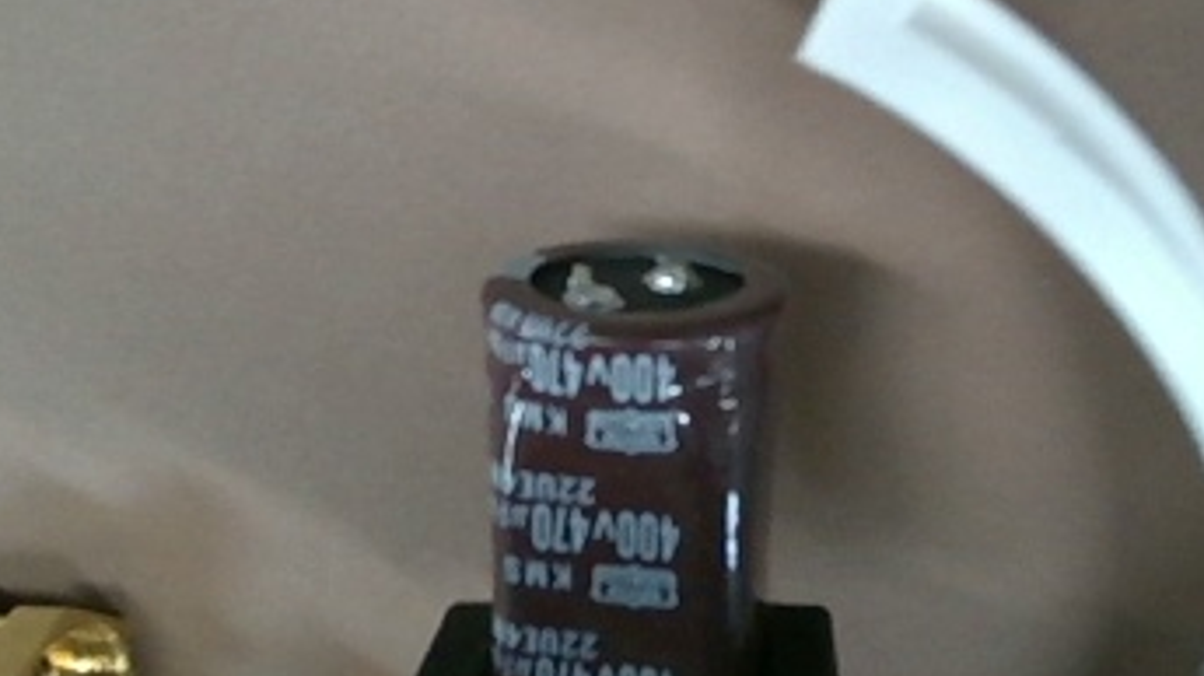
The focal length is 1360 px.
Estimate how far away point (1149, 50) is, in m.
0.137
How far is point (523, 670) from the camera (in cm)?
13.4
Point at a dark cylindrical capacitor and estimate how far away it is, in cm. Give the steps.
Pixel: (624, 345)
Edges: (495, 572), (757, 572)
Size in the image = 757 - 495 = 262 px
Real size ≈ 2.6 cm
Distance from the camera = focal length * real size / size in the image = 1360 * 2.6 / 262 = 13.5 cm
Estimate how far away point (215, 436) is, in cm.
18.2
